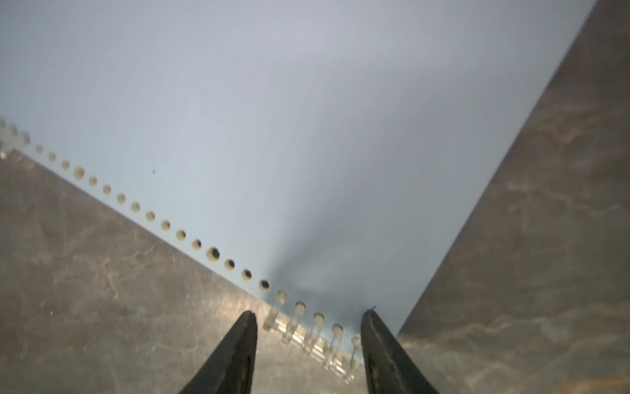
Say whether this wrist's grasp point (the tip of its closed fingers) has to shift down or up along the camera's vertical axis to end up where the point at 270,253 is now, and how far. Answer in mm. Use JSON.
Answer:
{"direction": "up", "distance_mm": 25}

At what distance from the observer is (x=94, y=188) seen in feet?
0.40

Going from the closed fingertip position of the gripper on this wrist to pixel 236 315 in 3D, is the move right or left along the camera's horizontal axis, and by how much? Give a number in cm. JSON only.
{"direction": "left", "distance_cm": 3.8}

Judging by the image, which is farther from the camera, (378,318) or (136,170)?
(136,170)

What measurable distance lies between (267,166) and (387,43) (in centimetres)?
6.5

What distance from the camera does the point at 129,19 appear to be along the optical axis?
0.10 metres

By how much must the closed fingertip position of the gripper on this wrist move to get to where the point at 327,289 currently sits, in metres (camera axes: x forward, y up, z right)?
(0.004, 0.011, 0.008)

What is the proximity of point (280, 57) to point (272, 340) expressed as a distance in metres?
0.12

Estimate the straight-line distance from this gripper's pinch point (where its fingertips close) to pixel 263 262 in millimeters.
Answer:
32

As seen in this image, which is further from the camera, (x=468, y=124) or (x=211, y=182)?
(x=211, y=182)

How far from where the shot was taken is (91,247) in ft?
0.42

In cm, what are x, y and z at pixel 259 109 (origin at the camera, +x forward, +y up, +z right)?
(9.5, 3.5, -2.1)

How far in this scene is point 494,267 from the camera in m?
0.09

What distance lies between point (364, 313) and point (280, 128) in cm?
8.2

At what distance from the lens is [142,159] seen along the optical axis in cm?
11.0

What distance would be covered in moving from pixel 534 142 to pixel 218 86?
125mm

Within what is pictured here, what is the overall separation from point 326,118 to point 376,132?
0.02m

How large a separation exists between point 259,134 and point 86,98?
9.5 cm

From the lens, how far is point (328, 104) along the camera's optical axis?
90mm

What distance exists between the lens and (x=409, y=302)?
0.09 m

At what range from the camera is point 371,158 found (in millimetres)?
89

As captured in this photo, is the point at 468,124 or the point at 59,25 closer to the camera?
the point at 468,124

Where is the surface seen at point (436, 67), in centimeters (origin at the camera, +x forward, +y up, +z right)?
(8.1, 4.4, 4.7)

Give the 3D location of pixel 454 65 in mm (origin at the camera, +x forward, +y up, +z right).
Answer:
(80, 44, 53)

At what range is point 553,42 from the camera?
74 mm
